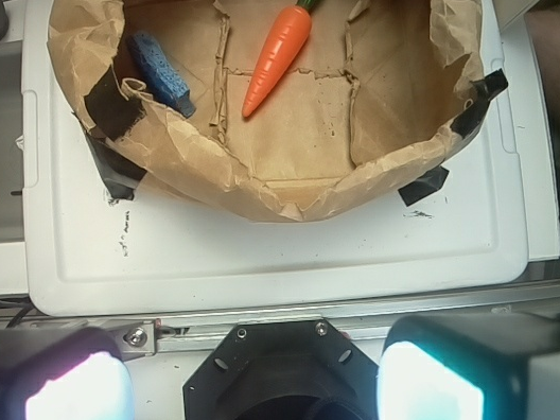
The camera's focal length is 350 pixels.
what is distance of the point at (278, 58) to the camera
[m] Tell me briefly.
The depth is 0.274 metres.
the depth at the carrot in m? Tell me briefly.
Roughly 0.273 metres.
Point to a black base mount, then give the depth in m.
(284, 391), 0.186 metres
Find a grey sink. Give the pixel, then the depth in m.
I don't see a grey sink.
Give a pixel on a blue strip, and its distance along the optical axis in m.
(160, 67), 0.253 metres
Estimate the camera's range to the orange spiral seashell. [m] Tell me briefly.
There isn't an orange spiral seashell in this view.
